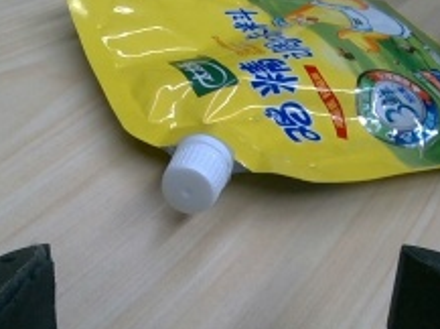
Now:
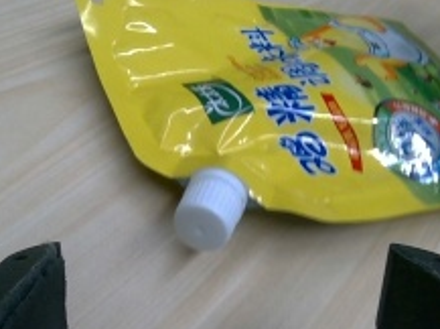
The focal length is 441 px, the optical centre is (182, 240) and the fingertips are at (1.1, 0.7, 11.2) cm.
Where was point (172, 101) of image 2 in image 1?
[159, 77]
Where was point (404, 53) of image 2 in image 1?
[386, 28]
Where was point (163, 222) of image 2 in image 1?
[153, 192]
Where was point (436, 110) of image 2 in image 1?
[419, 79]
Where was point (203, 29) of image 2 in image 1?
[188, 11]
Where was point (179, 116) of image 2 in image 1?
[166, 91]
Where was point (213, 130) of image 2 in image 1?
[200, 103]
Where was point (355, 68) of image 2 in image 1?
[338, 41]
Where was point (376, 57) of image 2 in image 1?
[358, 32]
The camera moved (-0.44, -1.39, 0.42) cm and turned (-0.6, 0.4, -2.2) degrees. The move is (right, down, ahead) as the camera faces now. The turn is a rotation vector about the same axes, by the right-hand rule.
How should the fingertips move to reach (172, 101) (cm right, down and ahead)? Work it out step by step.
In image 1: (159, 77)
Lens distortion: small
With the camera's turn undone = (159, 77) rotated by (0.6, -0.4, 2.2) degrees = (162, 71)
Disparity in y = 71 - 101 = -30 px
Pixels from centre = 71 - 240 = -169 px
Depth = (focal length * move down - pixels from centre * move ahead) / disparity = (441 * (-1.39) - (-169) * 0.42) / (-30) = (-612.99 - (-70.98)) / (-30) = -542.01 / (-30) = 18.1 cm
Right of the camera = (x - centre x) * depth / focal length = (172 - 182) * 18.1 / 441 = -0.4 cm
Down from the camera = (y - centre y) * depth / focal length = (101 - 240) * 18.1 / 441 = -5.7 cm
Offset = (right, down, depth) - fingertips = (-0.4, -5.7, 18.1) - (1.1, 0.7, 11.2) = (-1.5, -6.4, 6.9) cm
Between the fingers? no
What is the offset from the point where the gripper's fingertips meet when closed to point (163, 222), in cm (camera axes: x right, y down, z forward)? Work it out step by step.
In image 1: (153, 192)
Lens distortion: small
With the camera's turn undone = (153, 192) rotated by (0.6, -0.4, 2.2) degrees = (152, 186)
Disparity in y = 186 - 222 = -36 px
Pixels from centre = 186 - 240 = -54 px
Depth = (focal length * move down - pixels from centre * move ahead) / disparity = (441 * (-1.39) - (-54) * 0.42) / (-36) = (-612.99 - (-22.68)) / (-36) = -590.31 / (-36) = 16.4 cm
Right of the camera = (x - centre x) * depth / focal length = (163 - 182) * 16.4 / 441 = -0.7 cm
Down from the camera = (y - centre y) * depth / focal length = (222 - 240) * 16.4 / 441 = -0.7 cm
Offset = (right, down, depth) - fingertips = (-0.7, -0.7, 16.4) - (1.1, 0.7, 11.2) = (-1.8, -1.4, 5.2) cm
Between the fingers? no
